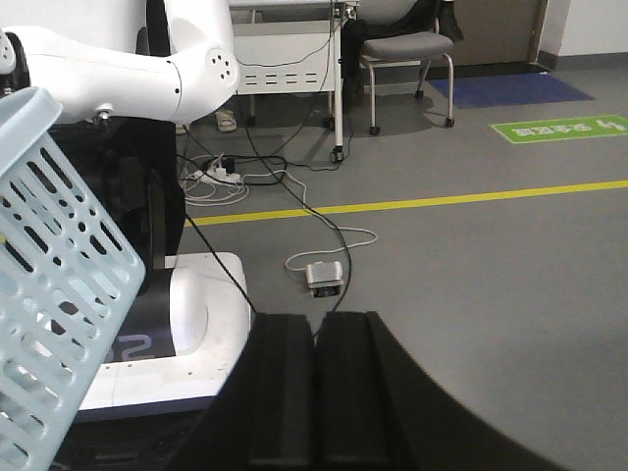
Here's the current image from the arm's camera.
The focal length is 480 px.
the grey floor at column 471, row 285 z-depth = 155.6 cm
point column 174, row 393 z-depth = 87.2 cm
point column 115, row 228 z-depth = 41.4 cm
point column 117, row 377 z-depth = 88.9 cm
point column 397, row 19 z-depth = 282.7 cm
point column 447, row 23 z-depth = 271.9 cm
